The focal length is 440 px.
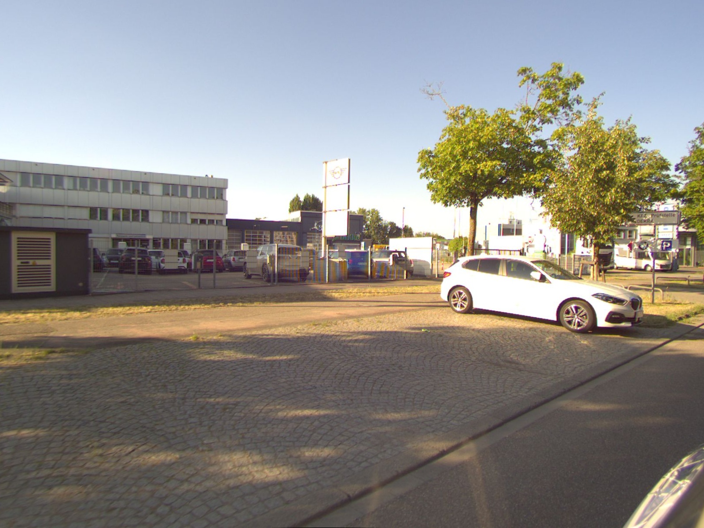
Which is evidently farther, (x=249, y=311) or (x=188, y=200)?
(x=188, y=200)

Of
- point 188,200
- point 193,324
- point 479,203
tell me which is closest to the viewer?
point 193,324

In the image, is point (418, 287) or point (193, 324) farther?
point (418, 287)

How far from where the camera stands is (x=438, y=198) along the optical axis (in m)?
19.0

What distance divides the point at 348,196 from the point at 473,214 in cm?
557

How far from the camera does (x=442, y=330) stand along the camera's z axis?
8.24m

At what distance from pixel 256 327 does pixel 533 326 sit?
5537mm

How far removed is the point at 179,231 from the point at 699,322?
192 feet

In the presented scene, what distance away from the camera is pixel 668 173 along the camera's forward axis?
27186mm

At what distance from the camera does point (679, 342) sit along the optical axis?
837cm

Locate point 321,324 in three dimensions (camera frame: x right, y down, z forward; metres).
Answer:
(-0.60, 1.13, 8.47)

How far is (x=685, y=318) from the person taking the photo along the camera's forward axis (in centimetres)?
1128

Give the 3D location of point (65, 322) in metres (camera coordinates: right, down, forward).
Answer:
(-5.16, 1.01, 7.60)

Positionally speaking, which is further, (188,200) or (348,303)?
(188,200)

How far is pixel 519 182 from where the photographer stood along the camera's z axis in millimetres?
17534

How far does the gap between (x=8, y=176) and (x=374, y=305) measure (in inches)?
2282

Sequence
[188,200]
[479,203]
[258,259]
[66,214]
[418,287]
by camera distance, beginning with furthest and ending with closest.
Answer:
1. [188,200]
2. [66,214]
3. [479,203]
4. [418,287]
5. [258,259]

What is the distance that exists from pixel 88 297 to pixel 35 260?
1.57 meters

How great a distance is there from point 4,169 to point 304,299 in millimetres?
56375

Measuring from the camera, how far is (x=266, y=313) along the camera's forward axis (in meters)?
9.60

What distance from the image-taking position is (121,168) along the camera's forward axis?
55743 millimetres

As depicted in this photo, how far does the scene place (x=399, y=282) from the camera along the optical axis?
61.8 feet

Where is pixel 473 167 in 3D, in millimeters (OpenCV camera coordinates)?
(4704, -3597, 17258)
